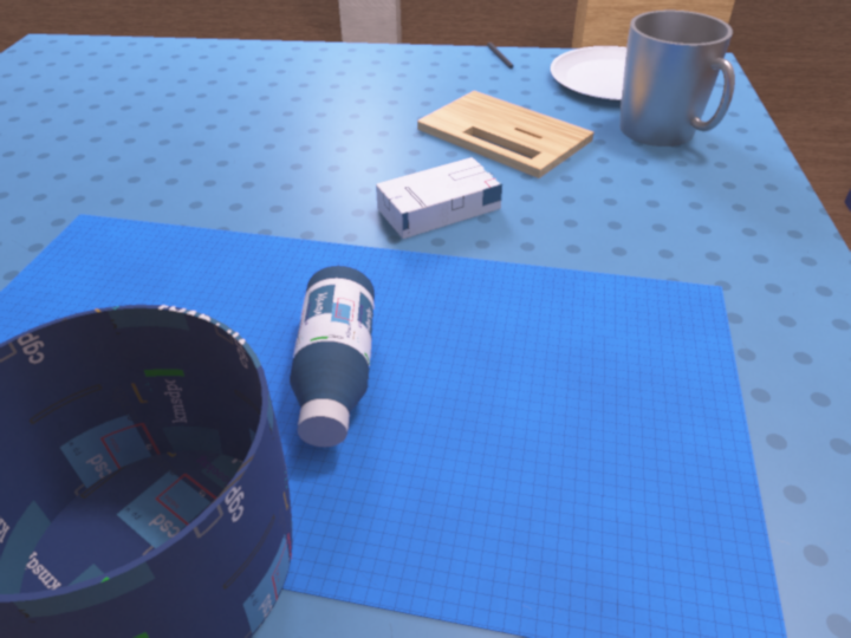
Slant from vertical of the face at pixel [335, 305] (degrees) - 85°
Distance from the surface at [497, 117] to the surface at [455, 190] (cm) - 19 centimetres
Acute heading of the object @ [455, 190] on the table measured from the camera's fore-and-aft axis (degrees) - 63°
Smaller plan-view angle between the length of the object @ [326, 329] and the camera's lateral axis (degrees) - 90°
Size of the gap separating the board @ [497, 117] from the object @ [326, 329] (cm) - 25 centimetres
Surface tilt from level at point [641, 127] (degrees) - 83°
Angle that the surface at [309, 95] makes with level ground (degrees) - 0°
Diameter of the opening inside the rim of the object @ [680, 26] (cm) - 9 centimetres
